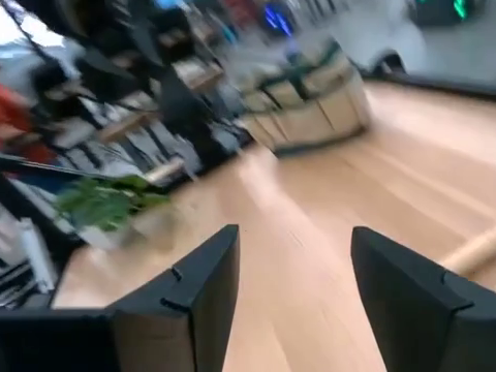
If I want the jaws centered on the pale wooden handle vertically in the wrist view, how far up or down do I go?
(A) 9 cm up
(B) 9 cm down

B

How far away from the viewer does the pale wooden handle sit?
(A) 8 cm
(B) 4 cm
(C) 27 cm
(D) 14 cm

C

The pale wooden handle - right of the hand or not?
(A) No
(B) Yes

B

